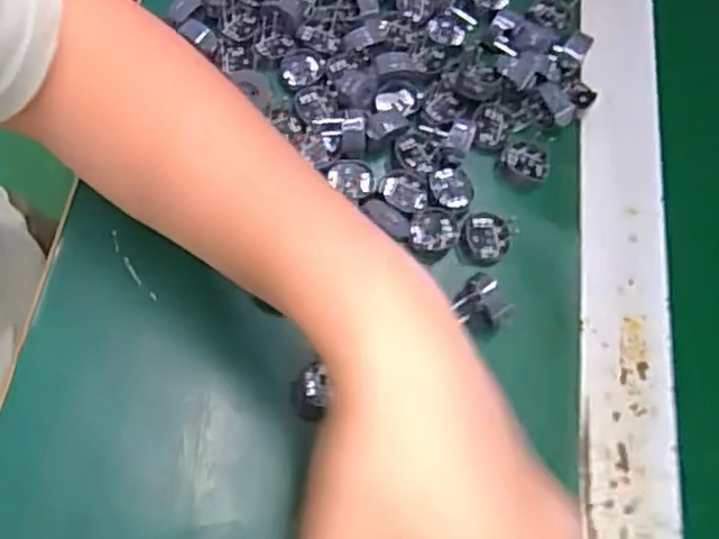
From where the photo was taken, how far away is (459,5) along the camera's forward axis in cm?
50.0

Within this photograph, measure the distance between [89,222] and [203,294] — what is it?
77 mm

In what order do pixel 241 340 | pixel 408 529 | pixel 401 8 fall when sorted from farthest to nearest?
pixel 401 8, pixel 241 340, pixel 408 529

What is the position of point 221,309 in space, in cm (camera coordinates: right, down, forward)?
(-7.7, 2.1, 41.4)

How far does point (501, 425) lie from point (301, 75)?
255 millimetres

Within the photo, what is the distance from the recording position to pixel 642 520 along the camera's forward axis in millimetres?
428

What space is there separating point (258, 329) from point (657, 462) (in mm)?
215

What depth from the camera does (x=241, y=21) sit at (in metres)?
0.47

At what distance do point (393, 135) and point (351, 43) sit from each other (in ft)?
0.22

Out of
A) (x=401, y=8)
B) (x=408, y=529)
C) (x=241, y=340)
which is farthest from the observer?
(x=401, y=8)

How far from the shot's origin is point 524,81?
483 millimetres

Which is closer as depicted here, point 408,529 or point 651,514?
point 408,529

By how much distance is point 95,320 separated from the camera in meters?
0.40

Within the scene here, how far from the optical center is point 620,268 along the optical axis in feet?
1.55

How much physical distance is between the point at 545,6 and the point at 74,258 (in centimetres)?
35.1

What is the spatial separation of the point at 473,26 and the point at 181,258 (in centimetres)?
25.3

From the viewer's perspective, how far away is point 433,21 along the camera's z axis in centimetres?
49.3

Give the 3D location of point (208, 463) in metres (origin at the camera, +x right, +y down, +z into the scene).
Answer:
(-0.079, 0.097, 0.389)

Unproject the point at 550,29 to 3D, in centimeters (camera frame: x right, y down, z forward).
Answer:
(12.1, -15.8, 50.3)

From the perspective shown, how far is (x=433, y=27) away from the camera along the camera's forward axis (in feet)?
1.62

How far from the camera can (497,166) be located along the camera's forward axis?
0.47m

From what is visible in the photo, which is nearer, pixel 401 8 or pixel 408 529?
pixel 408 529
